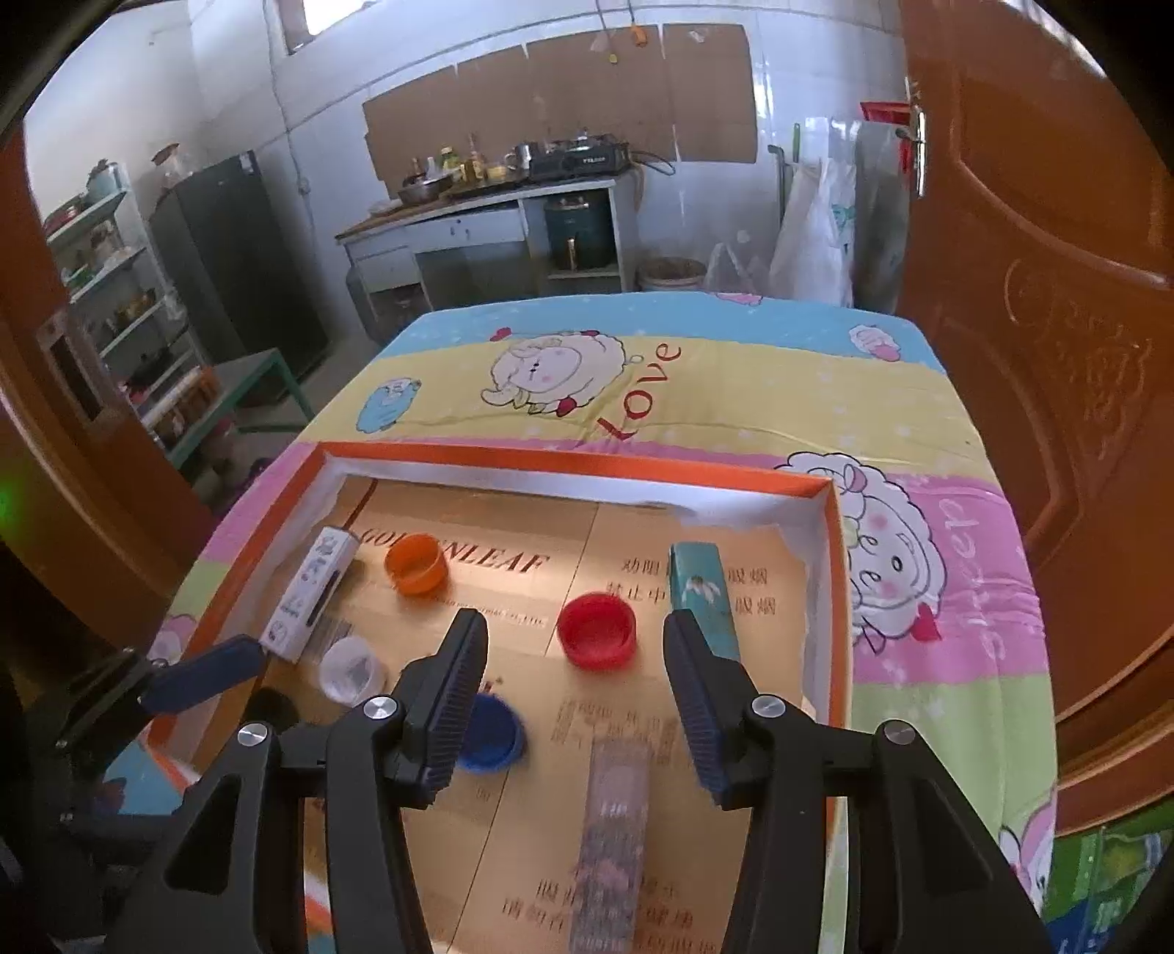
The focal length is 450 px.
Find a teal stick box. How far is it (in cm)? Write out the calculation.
Pixel: (702, 596)
Opposite edges: (672, 610), (728, 598)
Apparent size = √((728 − 672)² + (610 − 598)²) = 57 px
Actual size ≈ 2.3 cm
Distance = focal length × actual size ÷ apparent size = 450 × 2.3 ÷ 57 = 18.2 cm
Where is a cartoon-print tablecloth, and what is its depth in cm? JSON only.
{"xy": [735, 383], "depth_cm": 28.7}
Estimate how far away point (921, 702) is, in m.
0.133
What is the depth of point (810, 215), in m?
0.935
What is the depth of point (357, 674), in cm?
17.6
